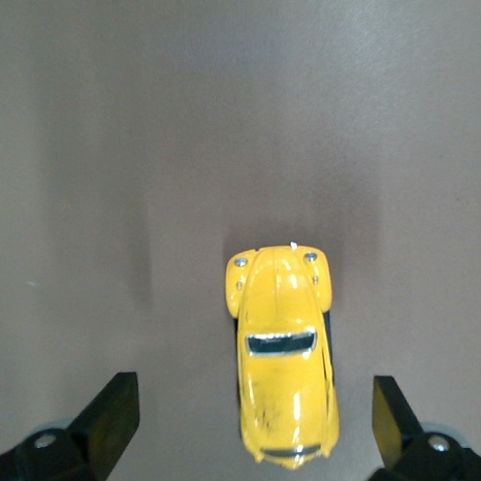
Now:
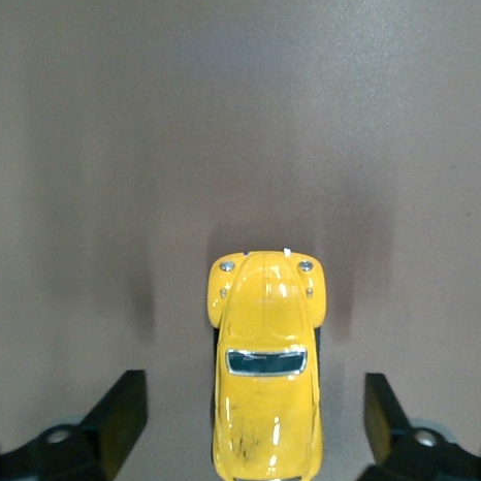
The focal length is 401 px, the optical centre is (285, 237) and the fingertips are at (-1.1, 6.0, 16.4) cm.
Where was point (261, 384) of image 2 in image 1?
[278, 363]
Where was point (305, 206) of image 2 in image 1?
[306, 202]
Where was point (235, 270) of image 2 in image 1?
[249, 265]
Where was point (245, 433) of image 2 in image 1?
[267, 406]
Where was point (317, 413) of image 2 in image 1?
[330, 387]
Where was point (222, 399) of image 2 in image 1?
[245, 379]
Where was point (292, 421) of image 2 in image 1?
[308, 394]
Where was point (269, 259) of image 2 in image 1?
[278, 253]
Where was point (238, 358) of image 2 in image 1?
[257, 342]
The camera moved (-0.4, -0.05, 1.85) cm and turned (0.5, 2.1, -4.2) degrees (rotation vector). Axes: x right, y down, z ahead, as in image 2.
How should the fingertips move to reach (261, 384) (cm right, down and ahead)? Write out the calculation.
Same point in image 1: (278, 363)
Lens distortion: small
Without the rotation = (278, 363) rotated by (-0.5, -2.1, 4.2) degrees = (254, 366)
Parallax in y = 366 − 384 = -18 px
Pixels from centre = 366 − 237 = 129 px
Depth = (focal length × move down − pixels from centre × move ahead) ÷ parallax = (401 × (-0.05) − 129 × 1.85) ÷ (-18) = (-20.05 − 238.65) ÷ (-18) = -258.7 ÷ (-18) = 14.4 cm
Right of the camera = (x − centre x) × depth ÷ focal length = (261 − 285) × 14.4 ÷ 401 = -0.9 cm
Down from the camera = (y − centre y) × depth ÷ focal length = (384 − 237) × 14.4 ÷ 401 = 5.3 cm
From the fingertips = (right, down, depth) − fingertips = (-0.9, 5.3, 14.4) − (-1.1, 6.0, 16.4) = (0.2, -0.7, -2.0) cm
Between the fingers? yes
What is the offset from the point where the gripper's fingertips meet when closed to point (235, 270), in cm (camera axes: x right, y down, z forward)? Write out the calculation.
Same point in image 1: (249, 265)
Lens distortion: small
Without the rotation = (249, 265) rotated by (-0.5, -2.1, 4.2) degrees = (232, 265)
Parallax in y = 265 − 270 = -5 px, too small to triangulate
Depth ≈ 15.3 cm
Right of the camera = (x − centre x) × depth ÷ focal length = (235 − 285) × 15.3 ÷ 401 = -1.9 cm
Down from the camera = (y − centre y) × depth ÷ focal length = (270 − 237) × 15.3 ÷ 401 = 1.3 cm
From the fingertips = (right, down, depth) − fingertips = (-1.9, 1.3, 15.3) − (-1.1, 6.0, 16.4) = (-0.8, -4.7, -1.1) cm
Between the fingers? no
